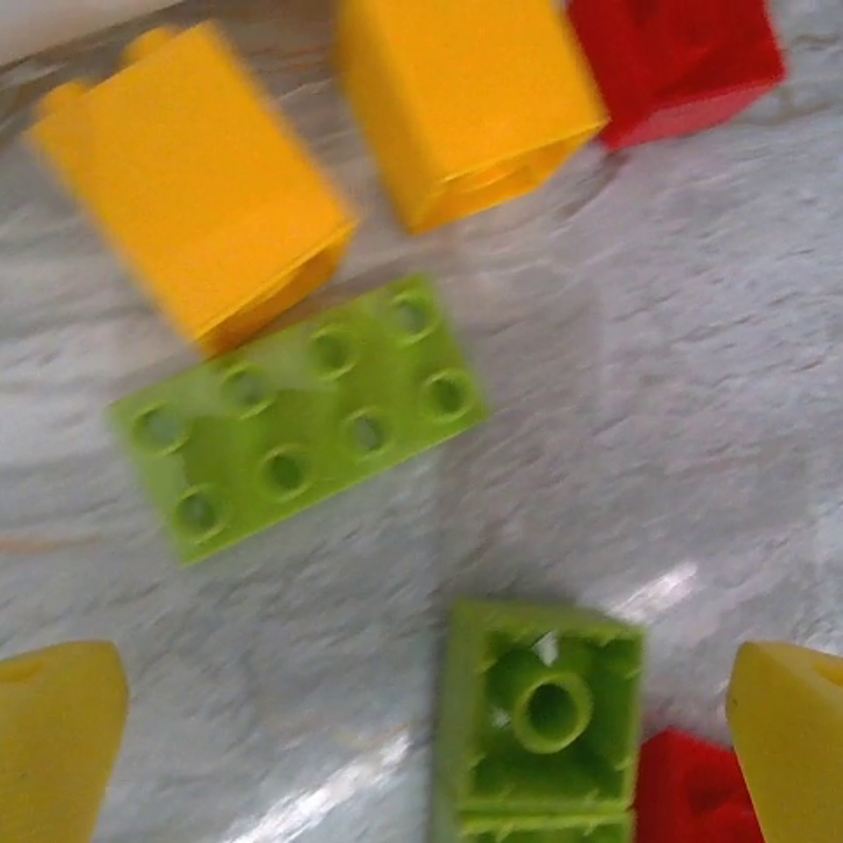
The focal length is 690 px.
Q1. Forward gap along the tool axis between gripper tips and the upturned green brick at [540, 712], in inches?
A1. ~0.9 in

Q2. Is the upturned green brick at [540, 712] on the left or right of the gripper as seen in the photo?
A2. right

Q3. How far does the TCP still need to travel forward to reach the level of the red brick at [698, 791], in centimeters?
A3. ~1.7 cm

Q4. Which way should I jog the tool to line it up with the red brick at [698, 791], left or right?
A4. right

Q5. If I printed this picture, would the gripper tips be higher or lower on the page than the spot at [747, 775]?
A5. higher

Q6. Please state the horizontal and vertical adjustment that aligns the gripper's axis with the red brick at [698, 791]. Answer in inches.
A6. right 2.0 in and down 1.8 in

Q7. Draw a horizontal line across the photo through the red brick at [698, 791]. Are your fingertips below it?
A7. no

